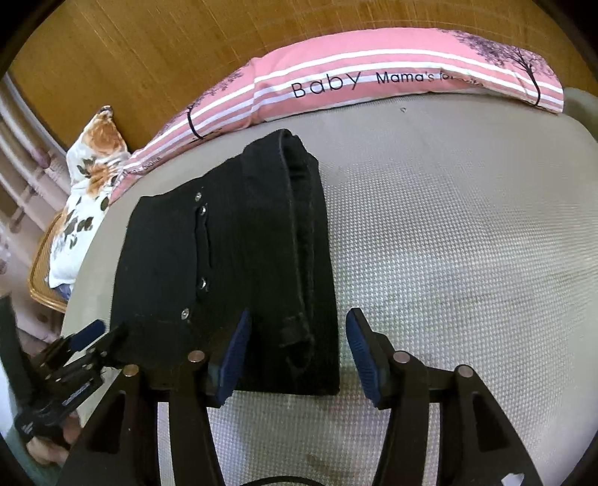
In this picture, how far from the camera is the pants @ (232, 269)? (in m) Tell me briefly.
The depth of the pants @ (232, 269) is 0.146 m.

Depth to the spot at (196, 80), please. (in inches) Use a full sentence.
The spot at (196, 80) appears at a camera distance of 15.9 in.

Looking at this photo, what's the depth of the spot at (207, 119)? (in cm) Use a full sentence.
The range from the camera to the spot at (207, 119) is 31.6 cm.

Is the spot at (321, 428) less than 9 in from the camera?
Yes.

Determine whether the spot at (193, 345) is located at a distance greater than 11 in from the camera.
No.

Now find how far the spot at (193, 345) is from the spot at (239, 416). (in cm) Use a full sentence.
The direct distance between the spot at (239, 416) and the spot at (193, 345) works out to 6.1 cm.

